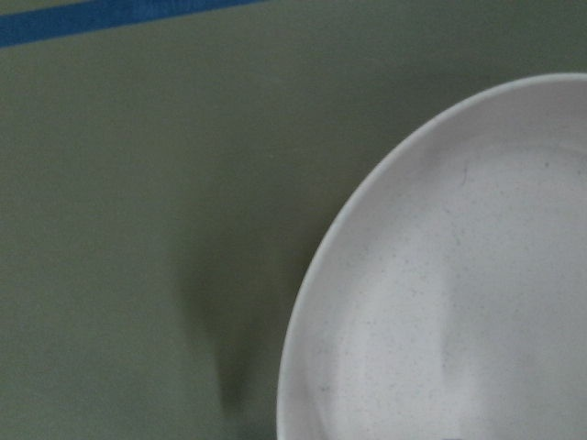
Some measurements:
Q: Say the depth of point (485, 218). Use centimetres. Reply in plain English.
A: In camera coordinates, point (485, 218) has a depth of 16.8 cm.
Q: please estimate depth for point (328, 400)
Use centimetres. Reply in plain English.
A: The distance from the camera to point (328, 400) is 15.6 cm.
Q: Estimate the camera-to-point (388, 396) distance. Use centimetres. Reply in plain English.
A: The z-distance from the camera to point (388, 396) is 16.3 cm.
